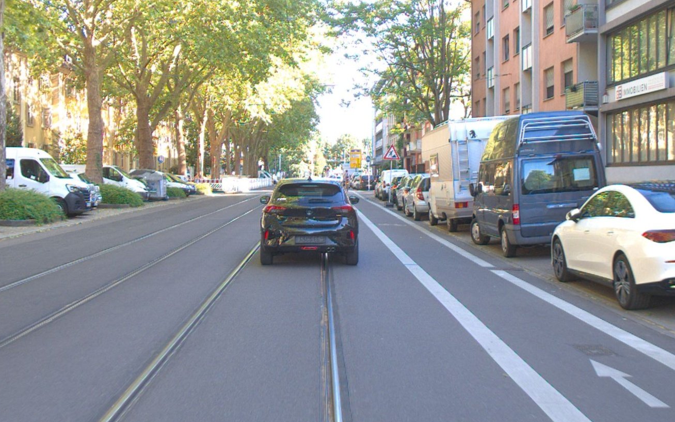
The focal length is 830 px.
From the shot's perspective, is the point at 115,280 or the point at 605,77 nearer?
the point at 115,280

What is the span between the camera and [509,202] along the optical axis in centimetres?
1636

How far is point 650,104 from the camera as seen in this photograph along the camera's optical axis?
1091 inches

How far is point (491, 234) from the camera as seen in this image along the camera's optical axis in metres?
19.3

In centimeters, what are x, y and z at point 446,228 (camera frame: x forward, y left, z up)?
(2509, -326, -48)

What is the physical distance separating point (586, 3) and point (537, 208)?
20546 millimetres

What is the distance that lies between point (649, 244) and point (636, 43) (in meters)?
21.1

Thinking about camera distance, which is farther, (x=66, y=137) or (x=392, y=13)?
(x=66, y=137)

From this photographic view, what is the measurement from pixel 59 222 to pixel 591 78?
69.9 ft

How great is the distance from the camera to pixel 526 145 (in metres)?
16.0

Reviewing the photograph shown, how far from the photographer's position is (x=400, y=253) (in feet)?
54.8

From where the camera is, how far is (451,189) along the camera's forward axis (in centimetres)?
2271

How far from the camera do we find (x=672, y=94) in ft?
82.8

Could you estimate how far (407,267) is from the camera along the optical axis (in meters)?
14.1

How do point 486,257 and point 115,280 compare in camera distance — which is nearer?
point 115,280

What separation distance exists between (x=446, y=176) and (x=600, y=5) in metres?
12.6

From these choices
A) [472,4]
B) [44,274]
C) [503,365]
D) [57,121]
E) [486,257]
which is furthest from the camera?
[57,121]

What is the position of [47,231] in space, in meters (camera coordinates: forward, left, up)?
(24.90, 8.64, -0.57)

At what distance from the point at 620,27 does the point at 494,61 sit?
1976 cm

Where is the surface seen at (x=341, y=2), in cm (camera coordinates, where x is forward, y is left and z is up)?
(5531, -24, 1329)

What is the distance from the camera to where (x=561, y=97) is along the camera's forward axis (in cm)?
3702

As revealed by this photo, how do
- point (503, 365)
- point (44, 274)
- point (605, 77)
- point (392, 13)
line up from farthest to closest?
point (392, 13)
point (605, 77)
point (44, 274)
point (503, 365)

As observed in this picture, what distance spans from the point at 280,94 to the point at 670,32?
169 feet
